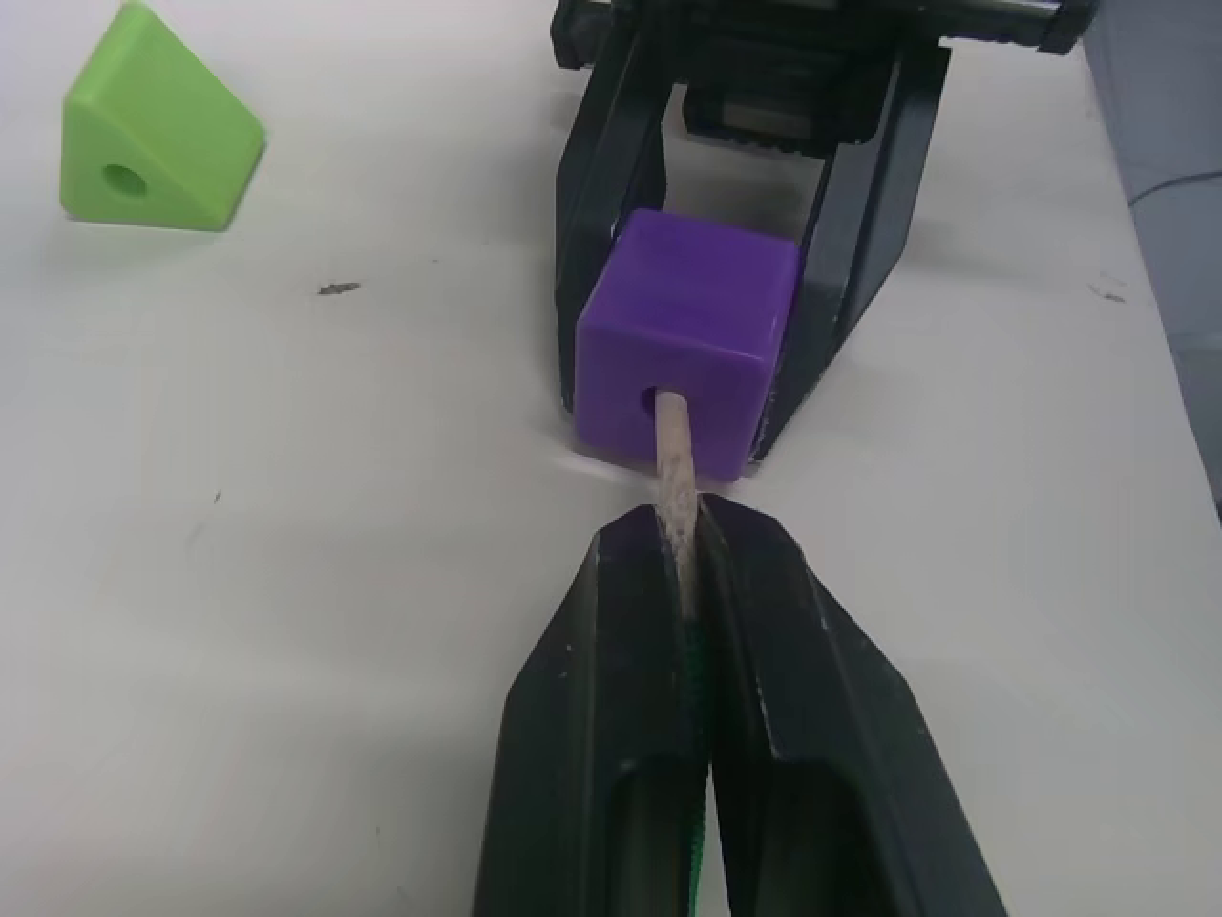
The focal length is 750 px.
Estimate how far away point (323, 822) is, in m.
0.092
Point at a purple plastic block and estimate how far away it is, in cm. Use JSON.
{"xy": [684, 314], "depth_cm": 10.3}
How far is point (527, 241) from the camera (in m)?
0.144
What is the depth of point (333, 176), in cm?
15.2
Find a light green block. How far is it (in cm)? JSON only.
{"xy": [163, 148], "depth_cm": 13.1}
